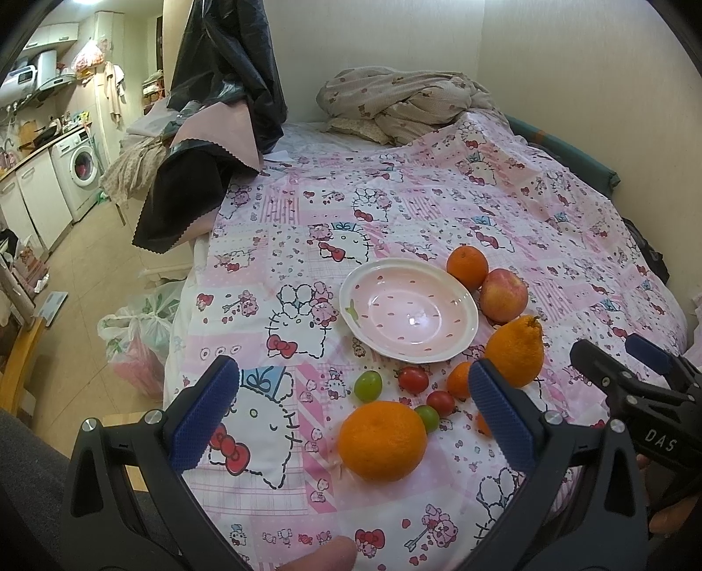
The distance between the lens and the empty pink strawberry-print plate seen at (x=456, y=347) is 32.2 centimeters.
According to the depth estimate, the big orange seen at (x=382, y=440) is 18.2 centimeters from the camera.
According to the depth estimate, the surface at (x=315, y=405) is 26.8 centimeters from the camera.
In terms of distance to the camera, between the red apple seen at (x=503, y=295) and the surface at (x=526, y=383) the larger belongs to the red apple seen at (x=503, y=295).
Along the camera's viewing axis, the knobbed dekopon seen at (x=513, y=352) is 26.9 centimeters out.
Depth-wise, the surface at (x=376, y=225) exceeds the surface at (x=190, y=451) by 49.7 centimeters.
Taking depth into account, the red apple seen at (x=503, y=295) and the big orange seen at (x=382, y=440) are 28.5 centimeters apart.
